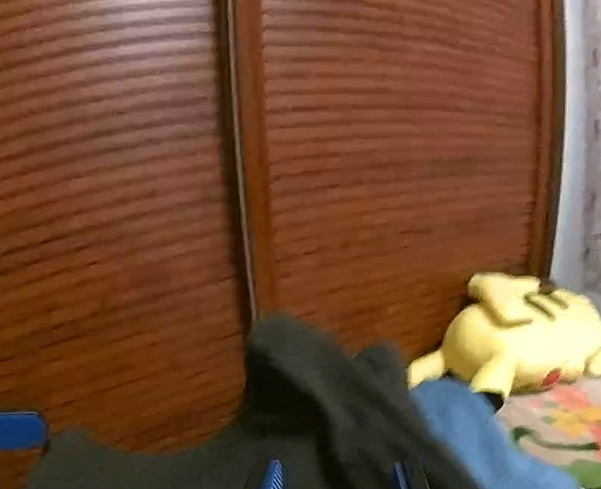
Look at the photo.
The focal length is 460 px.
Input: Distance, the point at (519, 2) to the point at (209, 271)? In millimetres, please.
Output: 817 mm.
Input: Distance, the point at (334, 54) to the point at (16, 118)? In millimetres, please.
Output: 449 mm.
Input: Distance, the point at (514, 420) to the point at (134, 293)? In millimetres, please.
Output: 635 mm.
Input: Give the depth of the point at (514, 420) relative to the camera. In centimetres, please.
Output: 67.4 cm.
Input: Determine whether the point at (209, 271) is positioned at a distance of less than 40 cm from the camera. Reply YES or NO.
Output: NO.
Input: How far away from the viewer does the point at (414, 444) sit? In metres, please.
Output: 0.141 m.
